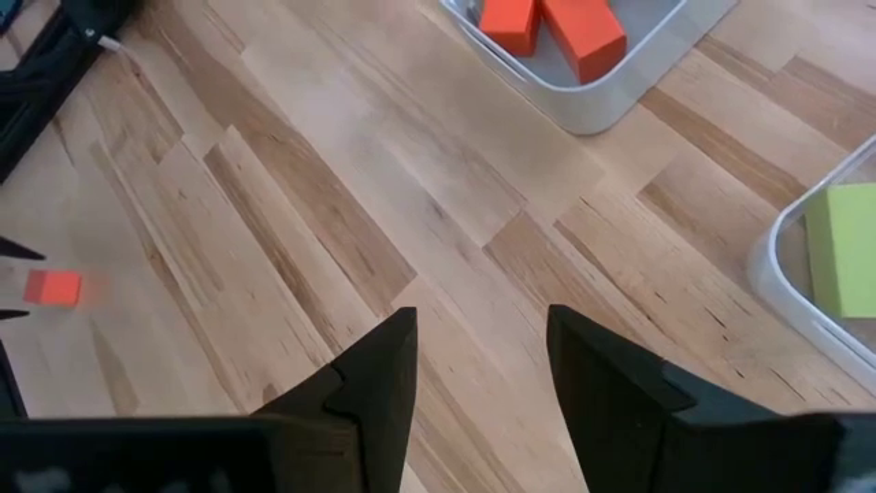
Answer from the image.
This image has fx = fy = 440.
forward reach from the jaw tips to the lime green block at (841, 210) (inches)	3.9
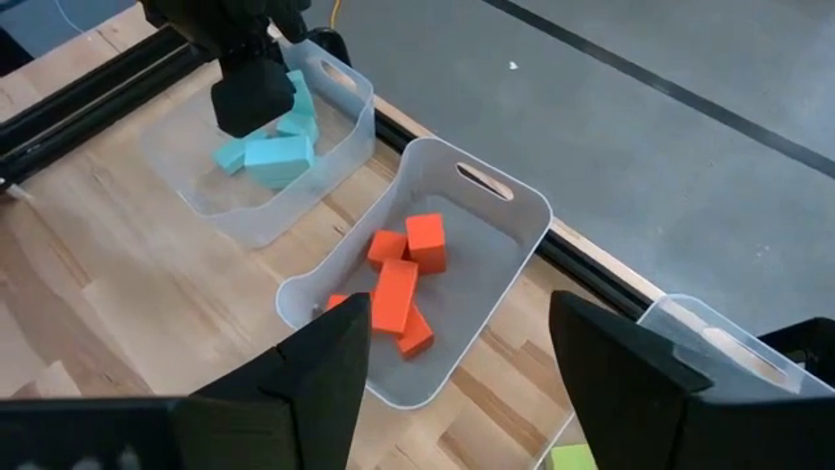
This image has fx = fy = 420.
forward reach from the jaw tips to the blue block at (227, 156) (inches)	14.3
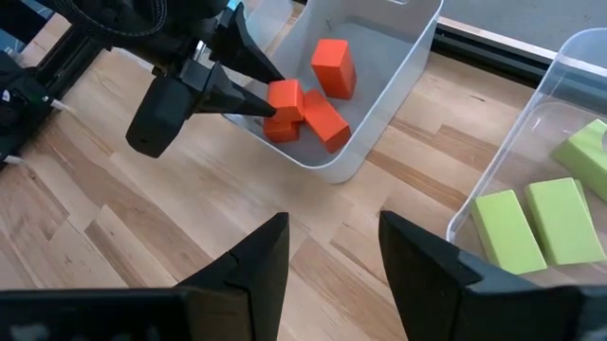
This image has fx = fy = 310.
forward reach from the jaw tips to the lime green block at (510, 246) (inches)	3.9
